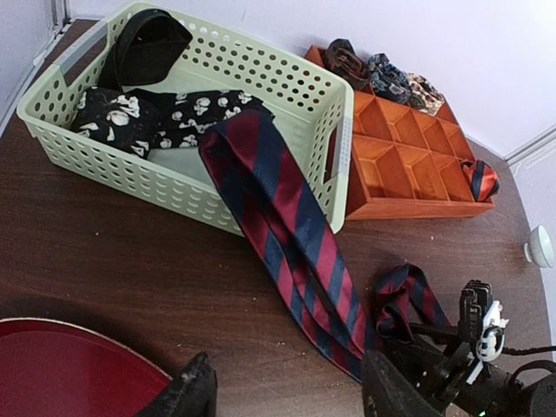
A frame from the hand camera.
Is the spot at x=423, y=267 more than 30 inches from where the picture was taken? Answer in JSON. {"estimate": false}
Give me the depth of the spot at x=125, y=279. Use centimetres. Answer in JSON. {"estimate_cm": 22.6}
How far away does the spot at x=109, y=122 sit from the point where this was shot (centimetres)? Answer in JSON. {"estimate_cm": 21.5}
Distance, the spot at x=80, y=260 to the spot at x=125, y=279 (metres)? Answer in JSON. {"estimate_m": 0.047}
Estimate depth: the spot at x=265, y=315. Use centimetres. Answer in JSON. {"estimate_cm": 26.7}
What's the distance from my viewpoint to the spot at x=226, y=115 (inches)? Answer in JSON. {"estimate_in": 12.0}
